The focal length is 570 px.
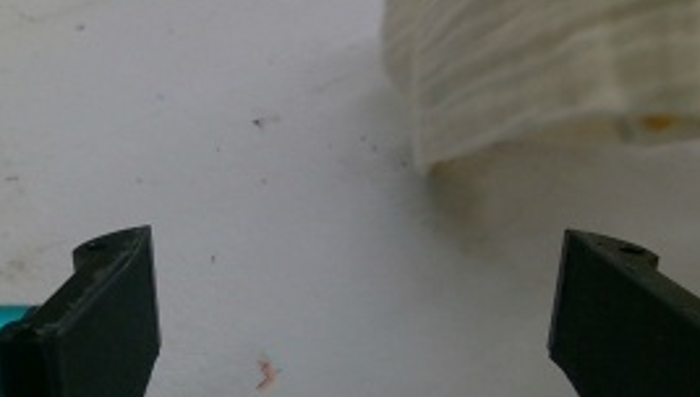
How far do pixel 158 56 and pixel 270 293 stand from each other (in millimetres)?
187

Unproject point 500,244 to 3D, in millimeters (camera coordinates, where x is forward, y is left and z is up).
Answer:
(227, -58, -18)

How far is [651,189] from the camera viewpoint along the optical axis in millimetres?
257

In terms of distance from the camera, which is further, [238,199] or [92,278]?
[238,199]

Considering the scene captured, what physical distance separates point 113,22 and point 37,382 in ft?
1.102

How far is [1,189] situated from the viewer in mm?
235

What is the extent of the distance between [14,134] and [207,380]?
0.172 m

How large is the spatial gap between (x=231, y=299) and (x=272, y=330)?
0.067ft

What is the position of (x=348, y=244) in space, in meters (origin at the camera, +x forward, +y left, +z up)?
(0.222, 0.001, -0.018)

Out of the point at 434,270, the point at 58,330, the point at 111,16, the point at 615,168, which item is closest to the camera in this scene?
the point at 58,330

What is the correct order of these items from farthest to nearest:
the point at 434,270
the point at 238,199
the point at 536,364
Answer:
the point at 238,199
the point at 434,270
the point at 536,364

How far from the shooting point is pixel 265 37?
0.343 meters

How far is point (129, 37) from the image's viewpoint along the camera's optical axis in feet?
1.108

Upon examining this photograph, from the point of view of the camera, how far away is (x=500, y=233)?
231 mm

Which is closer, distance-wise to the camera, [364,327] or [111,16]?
[364,327]

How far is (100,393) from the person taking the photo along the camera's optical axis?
0.075m

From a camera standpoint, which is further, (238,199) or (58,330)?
(238,199)

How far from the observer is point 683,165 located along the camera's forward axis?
0.885ft

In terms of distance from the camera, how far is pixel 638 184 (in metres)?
0.258

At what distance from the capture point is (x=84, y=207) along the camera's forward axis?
0.752 ft

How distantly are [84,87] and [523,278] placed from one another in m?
0.239

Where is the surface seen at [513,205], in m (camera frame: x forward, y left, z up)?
(0.245, -0.068, -0.003)

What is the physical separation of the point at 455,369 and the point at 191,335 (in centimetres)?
8.8
